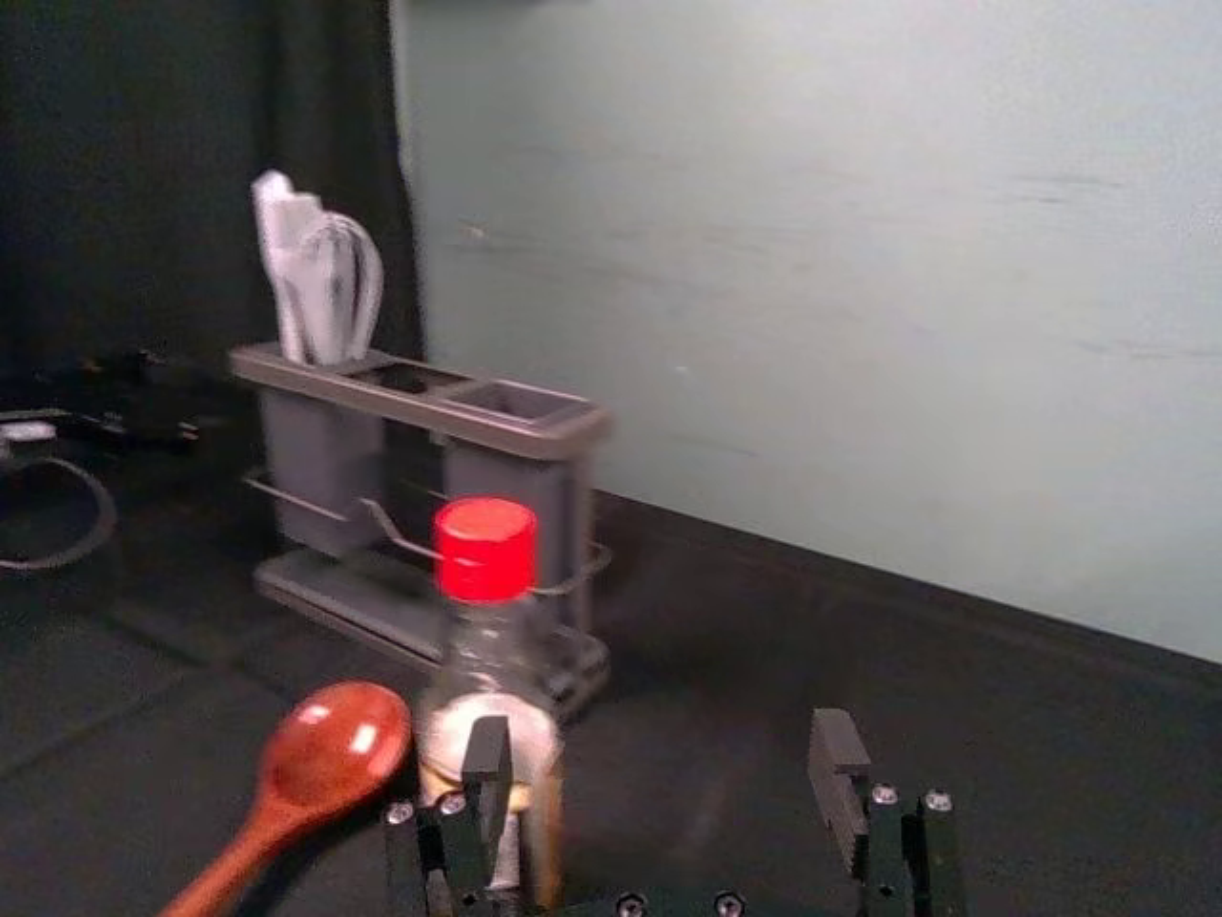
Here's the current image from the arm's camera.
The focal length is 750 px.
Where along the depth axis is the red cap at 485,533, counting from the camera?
About 22.1cm.

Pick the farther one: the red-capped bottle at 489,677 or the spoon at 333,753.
The spoon is the farther one.

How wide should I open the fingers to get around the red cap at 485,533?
About 2.8cm.

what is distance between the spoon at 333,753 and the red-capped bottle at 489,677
Close to 16.7cm.

